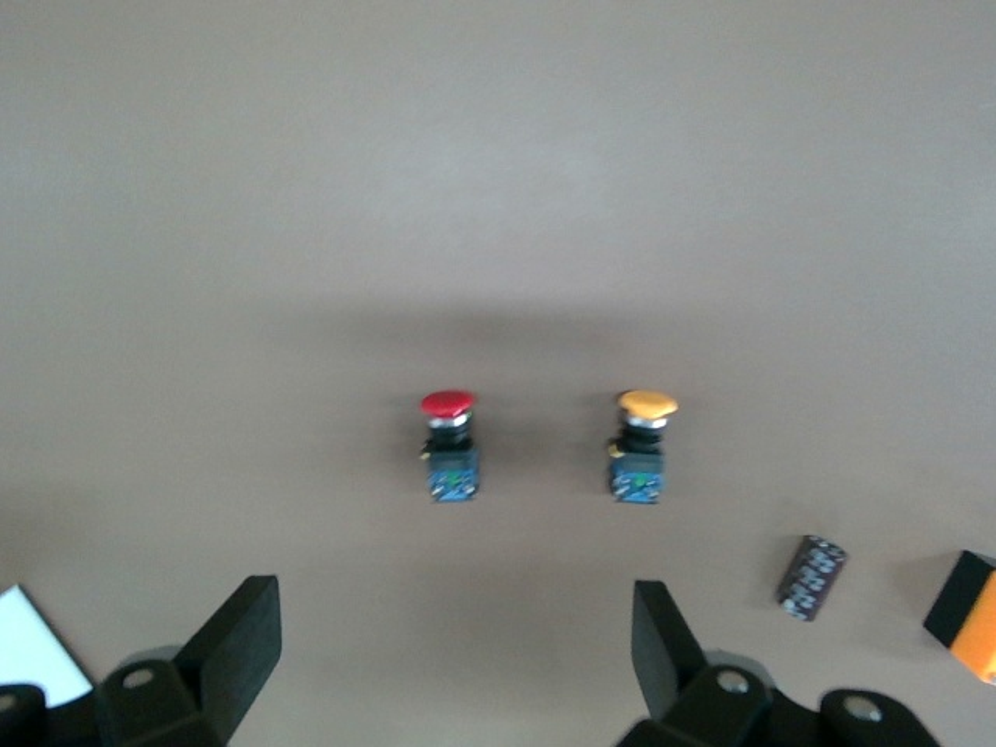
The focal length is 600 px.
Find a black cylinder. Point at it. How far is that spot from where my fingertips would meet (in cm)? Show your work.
Where the fingertips would meet: at (462, 595), depth ≈ 16.4 cm
Black cylinder: at (810, 578), depth ≈ 46.8 cm
Ahead = object depth − fingertip depth = 46.8 − 16.4 = 30.4 cm
Right of the fingertips ≈ 25.2 cm
Down from the fingertips ≈ 9.9 cm
Straight-line distance = √(ahead² + right² + down²) = √(30.4² + 25.2² + 9.9²) = 40.7 cm
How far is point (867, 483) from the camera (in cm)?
47.5
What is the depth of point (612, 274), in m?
0.44
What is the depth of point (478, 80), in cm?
40.9
